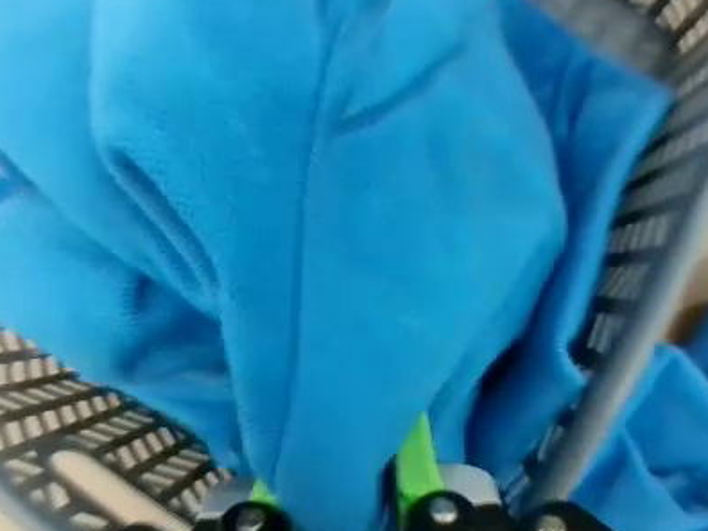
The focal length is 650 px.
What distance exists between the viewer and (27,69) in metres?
0.096

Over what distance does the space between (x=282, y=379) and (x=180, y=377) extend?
0.93 inches

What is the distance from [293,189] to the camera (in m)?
0.101

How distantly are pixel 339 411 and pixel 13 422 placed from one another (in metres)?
0.183

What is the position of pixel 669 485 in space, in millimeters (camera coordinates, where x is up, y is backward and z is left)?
(-81, -214, -117)

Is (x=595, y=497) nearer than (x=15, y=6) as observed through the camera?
No

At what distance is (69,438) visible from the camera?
0.242 meters

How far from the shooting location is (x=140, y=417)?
0.952 ft

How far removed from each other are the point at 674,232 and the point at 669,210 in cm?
1.8

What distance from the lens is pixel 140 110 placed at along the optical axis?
8.9cm

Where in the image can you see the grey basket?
[682,174]

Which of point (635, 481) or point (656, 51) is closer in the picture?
point (635, 481)

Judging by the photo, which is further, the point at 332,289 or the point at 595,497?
the point at 595,497

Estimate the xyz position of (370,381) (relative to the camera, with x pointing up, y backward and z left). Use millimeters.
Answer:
(-19, -108, -3)

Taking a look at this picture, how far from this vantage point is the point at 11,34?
0.316 ft

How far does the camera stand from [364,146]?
11.0 cm

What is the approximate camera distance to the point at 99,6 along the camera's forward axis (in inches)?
3.72

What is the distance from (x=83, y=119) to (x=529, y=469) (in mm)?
149
